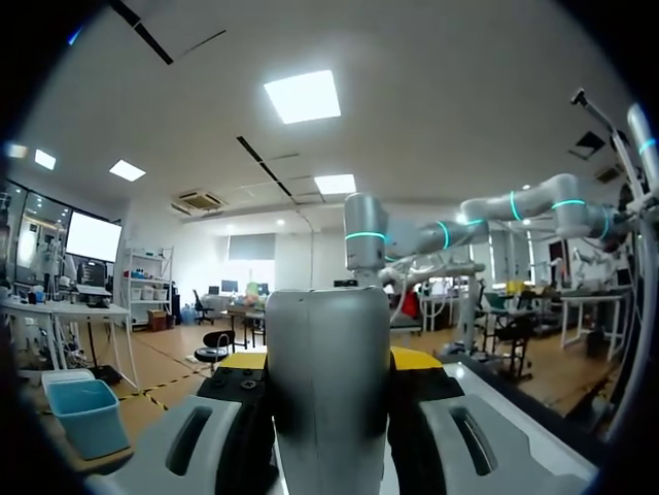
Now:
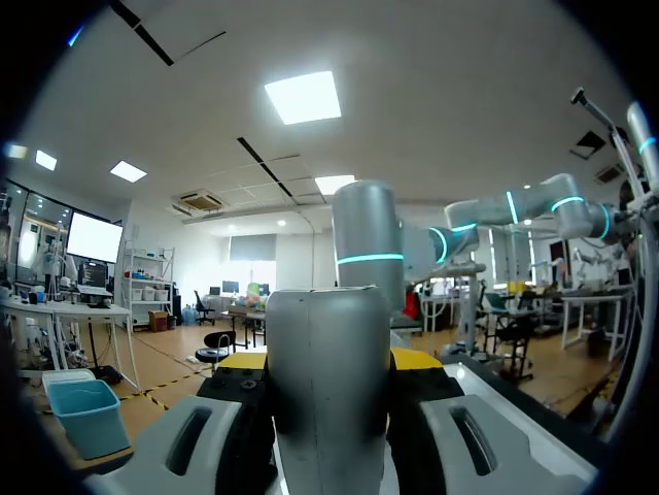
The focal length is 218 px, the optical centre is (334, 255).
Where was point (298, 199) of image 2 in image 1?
[297, 198]
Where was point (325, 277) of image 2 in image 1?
[325, 277]
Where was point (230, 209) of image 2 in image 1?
[229, 208]
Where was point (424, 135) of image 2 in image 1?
[424, 135]
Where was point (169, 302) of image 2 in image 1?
[168, 302]
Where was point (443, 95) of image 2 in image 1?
[443, 95]
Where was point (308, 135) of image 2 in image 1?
[307, 134]
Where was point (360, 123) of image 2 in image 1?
[360, 122]
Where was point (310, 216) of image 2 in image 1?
[309, 215]
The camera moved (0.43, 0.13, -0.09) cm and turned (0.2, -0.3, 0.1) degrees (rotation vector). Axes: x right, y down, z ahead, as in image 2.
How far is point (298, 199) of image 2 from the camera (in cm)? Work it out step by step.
Match in image 1: (297, 198)
Lens distortion: small
With the camera's turn undone = (297, 198) rotated by (-0.2, 0.3, -0.1) degrees = (298, 199)
Disparity in x = 298 − 298 = 0 px, too small to triangulate
Estimated depth ≈ 396.4 cm
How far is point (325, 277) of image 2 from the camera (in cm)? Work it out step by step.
Match in image 1: (325, 277)
Lens distortion: small
With the camera's turn undone = (325, 277) rotated by (-0.2, 0.3, -0.1) degrees = (326, 278)
Disparity in x = 326 − 325 = 1 px, too small to triangulate
Estimated depth ≈ 493.2 cm
